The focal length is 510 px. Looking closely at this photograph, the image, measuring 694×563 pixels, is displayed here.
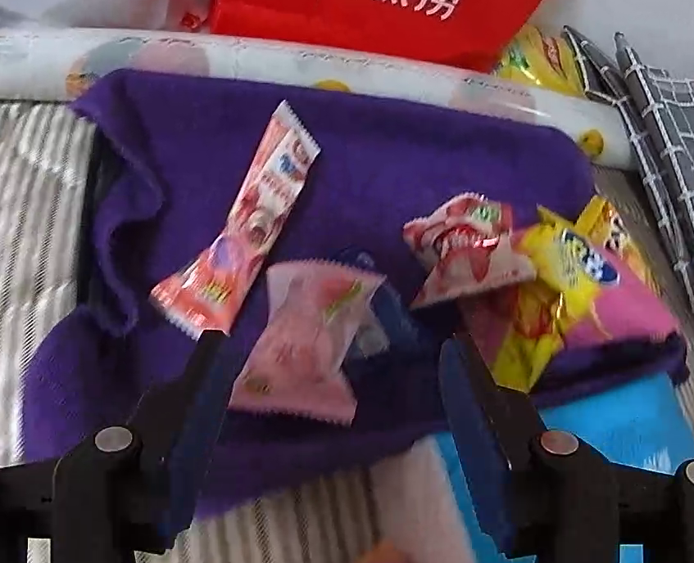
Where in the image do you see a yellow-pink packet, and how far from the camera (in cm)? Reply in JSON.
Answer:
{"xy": [566, 281], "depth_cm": 22.5}

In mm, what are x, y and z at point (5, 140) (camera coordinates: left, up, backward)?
(195, 74, -231)

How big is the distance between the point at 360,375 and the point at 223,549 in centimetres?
9.7

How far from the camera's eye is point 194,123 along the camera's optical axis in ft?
0.87

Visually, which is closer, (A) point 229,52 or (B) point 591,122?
(A) point 229,52

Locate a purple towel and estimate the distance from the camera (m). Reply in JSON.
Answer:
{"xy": [206, 159], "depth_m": 0.267}

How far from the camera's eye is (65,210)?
22.6 centimetres

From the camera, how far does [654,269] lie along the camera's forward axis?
38.1 cm

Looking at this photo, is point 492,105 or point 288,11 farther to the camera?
point 492,105

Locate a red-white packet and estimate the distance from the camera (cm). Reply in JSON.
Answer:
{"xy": [464, 245], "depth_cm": 24.7}

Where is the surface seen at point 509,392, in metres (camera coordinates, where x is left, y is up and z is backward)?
(-0.033, -0.023, -0.097)

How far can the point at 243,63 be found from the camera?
0.27 m

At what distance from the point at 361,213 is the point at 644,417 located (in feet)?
0.62

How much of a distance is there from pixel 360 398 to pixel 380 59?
0.697 feet

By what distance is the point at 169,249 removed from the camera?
23.1 cm

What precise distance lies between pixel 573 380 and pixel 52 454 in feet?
0.79

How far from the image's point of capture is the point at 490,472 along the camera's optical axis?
0.269 ft

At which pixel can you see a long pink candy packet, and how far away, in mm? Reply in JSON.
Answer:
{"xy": [247, 224], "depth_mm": 223}

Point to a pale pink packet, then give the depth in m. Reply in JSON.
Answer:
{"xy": [308, 347], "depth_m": 0.195}

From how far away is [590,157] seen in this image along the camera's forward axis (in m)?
0.41

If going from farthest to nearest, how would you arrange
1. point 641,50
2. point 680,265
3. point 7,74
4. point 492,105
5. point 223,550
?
point 641,50 > point 680,265 > point 492,105 > point 7,74 > point 223,550

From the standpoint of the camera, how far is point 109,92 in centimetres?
22.5
